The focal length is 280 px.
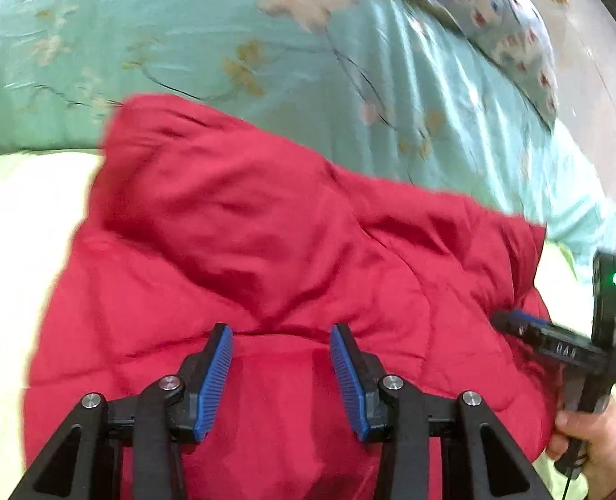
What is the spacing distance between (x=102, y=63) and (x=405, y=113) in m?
0.369

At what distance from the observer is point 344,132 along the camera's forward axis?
320 mm

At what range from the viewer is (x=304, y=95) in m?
0.274

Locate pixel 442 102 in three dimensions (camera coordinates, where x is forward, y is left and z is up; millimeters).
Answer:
(308, -190, 203)

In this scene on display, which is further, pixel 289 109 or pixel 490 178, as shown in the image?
pixel 490 178

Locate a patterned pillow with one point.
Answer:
(509, 25)

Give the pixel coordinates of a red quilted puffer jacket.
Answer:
[276,253]

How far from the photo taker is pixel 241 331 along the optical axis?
12.8 cm

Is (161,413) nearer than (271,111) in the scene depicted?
Yes

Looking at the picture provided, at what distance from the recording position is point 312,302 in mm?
144

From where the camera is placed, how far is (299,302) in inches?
5.57

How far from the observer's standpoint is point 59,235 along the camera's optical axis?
18.0 cm

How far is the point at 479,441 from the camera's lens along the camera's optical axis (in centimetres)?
4.9

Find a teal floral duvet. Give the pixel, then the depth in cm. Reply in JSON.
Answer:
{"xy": [249, 56], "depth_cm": 22.9}

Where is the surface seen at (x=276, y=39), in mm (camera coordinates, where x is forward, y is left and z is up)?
(221, 26, 218)

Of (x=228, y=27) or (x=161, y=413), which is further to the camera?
(x=228, y=27)

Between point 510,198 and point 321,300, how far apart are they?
0.547m

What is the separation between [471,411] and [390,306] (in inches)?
3.70

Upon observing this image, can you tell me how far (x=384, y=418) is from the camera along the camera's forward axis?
6.4cm
